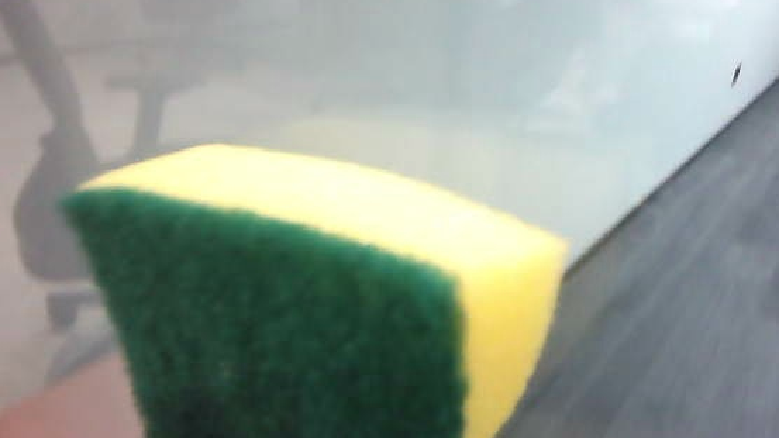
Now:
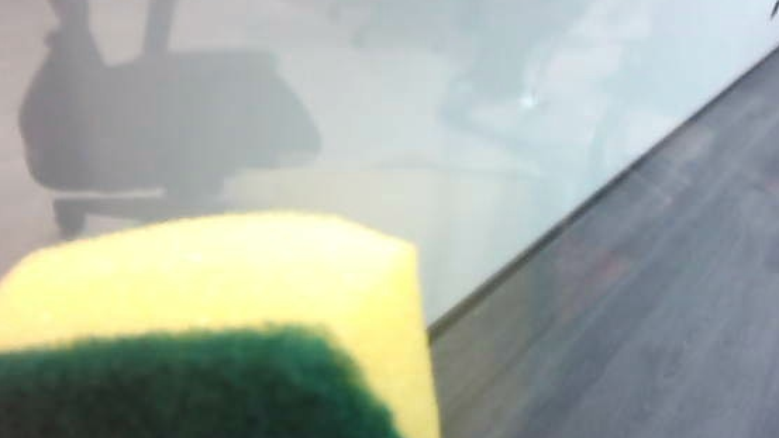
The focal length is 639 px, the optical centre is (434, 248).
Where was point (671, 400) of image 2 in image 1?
out of view
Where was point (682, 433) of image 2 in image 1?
out of view
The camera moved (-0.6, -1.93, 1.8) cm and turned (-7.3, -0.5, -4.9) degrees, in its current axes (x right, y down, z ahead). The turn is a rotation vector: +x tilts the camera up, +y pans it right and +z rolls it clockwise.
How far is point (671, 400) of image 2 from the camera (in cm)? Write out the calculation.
In image 1: out of view, so can't triangulate
Depth by eye ≈ 139.5 cm
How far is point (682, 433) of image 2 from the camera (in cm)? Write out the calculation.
In image 1: out of view, so can't triangulate
Depth by eye ≈ 132.5 cm
